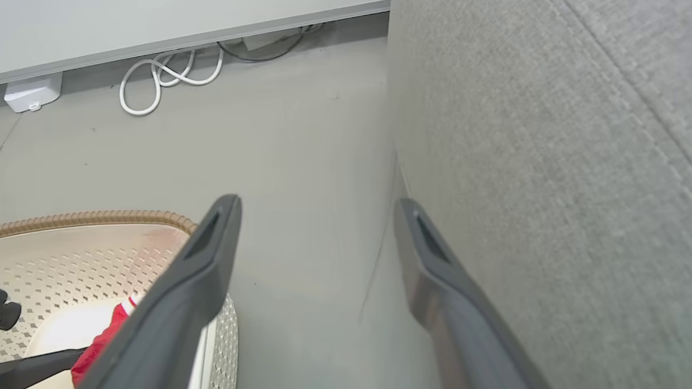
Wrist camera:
How far off is the point at 520,81 from whoever took this picture? Tell me briefly. 15.8 centimetres from the camera.
How far off is the point at 96,33 from whoever took this picture? Tell me briefly. 59.5 centimetres from the camera.
How far off is the point at 59,62 from whoever took this picture? Tell me briefly. 62.4 centimetres from the camera.
How far off is the point at 440,187 from whoever took this picture? Tell me briefly. 23.3 centimetres from the camera.
How far off is the point at 158,97 from whoever took this picture? Tell me briefly. 65.6 centimetres from the camera.
How far off is the point at 192,168 from whoever took this picture? Tell me briefly. 55.9 centimetres from the camera.
How far is the point at 561,213 from the point at 520,81? Tell me briefly. 5.7 centimetres
